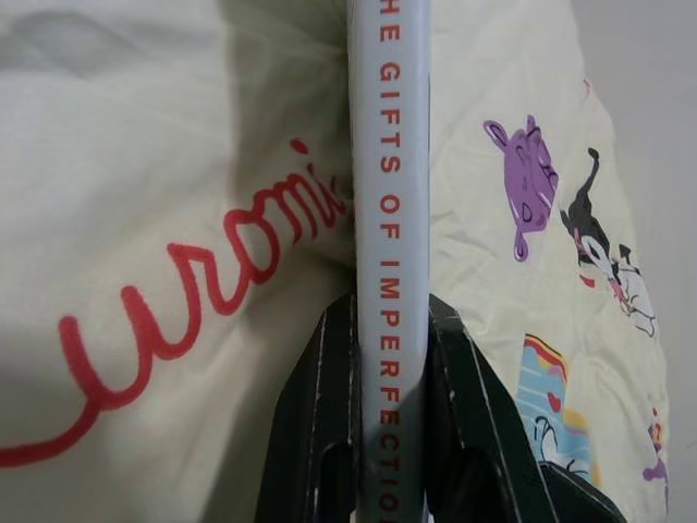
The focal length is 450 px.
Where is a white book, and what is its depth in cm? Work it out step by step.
Location: (388, 29)
Endpoints: (357, 261), (428, 261)
Apparent size = 428 − 357 = 71 px
Actual size ≈ 1.2 cm
Depth = focal length × actual size / apparent size = 450 × 1.2 / 71 = 7.6 cm
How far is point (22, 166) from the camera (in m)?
0.061
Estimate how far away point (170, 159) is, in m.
0.076
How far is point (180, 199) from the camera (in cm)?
7.7
